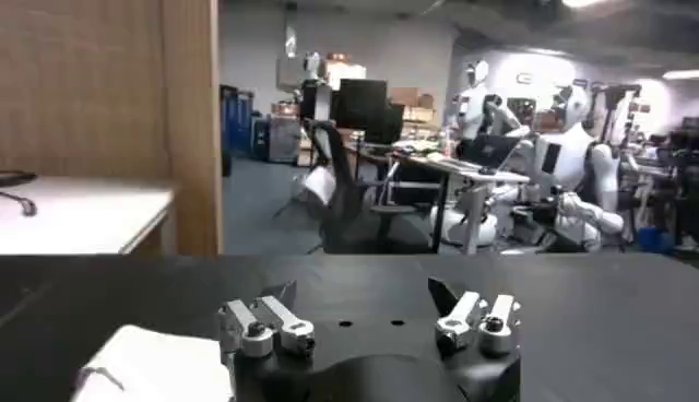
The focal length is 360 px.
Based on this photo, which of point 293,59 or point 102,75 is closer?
point 102,75

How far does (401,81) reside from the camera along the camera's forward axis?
5.880 metres

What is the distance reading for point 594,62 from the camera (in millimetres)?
5273

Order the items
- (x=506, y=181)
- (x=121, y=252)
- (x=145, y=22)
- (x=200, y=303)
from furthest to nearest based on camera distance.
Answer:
(x=506, y=181) > (x=145, y=22) > (x=121, y=252) > (x=200, y=303)

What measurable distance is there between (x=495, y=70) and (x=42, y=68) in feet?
19.072

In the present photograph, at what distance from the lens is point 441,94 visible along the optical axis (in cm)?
584.5

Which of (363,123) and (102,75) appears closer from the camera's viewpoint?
(102,75)

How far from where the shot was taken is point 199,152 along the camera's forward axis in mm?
1061

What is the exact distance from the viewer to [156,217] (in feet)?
2.856

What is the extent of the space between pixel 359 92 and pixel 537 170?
1182 millimetres

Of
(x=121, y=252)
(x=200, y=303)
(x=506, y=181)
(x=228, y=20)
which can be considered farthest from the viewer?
(x=228, y=20)

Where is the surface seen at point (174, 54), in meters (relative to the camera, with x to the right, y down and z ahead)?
(-0.541, -0.461, 1.121)

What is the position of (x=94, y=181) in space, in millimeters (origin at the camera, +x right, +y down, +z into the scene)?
(-765, -59, 1085)

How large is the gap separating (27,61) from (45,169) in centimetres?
33.7

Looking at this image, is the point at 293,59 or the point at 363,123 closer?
the point at 363,123

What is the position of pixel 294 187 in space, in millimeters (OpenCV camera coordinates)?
(-644, -172, 4432)

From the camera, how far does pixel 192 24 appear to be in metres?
0.963

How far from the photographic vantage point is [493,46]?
5.570m

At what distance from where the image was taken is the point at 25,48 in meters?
1.098

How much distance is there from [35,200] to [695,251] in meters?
4.098

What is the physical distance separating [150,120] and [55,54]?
1.041 ft

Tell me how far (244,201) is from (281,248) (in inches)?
53.90

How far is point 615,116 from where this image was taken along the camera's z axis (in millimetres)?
2398
